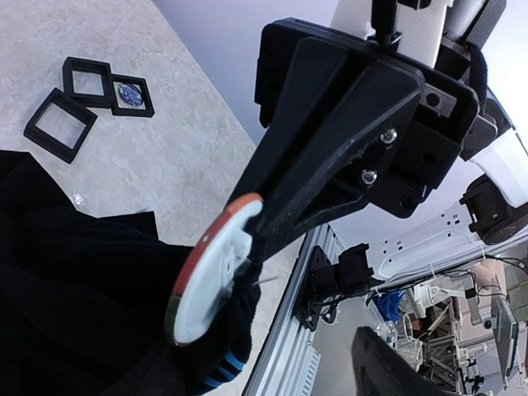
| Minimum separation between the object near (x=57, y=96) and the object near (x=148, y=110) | 2 in |
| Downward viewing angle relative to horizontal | 33° |
